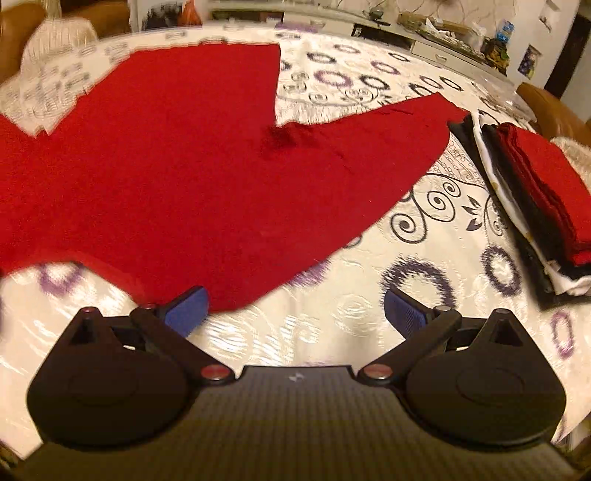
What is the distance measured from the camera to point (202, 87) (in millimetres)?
327

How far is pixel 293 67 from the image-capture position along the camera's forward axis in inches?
16.11

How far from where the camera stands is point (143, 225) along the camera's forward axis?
0.19 m

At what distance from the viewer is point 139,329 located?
7.5cm

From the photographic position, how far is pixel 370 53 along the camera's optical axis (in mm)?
551

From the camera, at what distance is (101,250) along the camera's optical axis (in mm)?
171

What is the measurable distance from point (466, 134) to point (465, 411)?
0.41m

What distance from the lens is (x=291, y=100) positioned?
0.33 m

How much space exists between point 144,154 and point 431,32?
2093mm

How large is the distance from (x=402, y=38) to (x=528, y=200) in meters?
1.92

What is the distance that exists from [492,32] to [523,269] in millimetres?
2610

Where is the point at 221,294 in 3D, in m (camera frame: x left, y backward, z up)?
(0.049, -0.168, -0.043)

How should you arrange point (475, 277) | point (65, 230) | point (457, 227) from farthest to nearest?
point (457, 227), point (475, 277), point (65, 230)

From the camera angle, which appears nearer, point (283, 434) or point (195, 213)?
point (283, 434)

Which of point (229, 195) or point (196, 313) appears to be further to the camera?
point (229, 195)

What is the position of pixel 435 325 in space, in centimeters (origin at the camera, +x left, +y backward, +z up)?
(-4.5, -7.8, -3.2)

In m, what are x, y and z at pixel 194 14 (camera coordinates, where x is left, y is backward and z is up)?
(0.746, -1.434, 1.535)

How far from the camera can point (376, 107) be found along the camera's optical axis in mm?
358

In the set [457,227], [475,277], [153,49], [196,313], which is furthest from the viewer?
[153,49]

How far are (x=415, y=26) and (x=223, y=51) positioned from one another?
1.79 meters

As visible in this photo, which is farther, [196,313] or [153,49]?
[153,49]

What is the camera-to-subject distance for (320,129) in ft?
0.94

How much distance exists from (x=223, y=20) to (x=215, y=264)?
6.655 feet
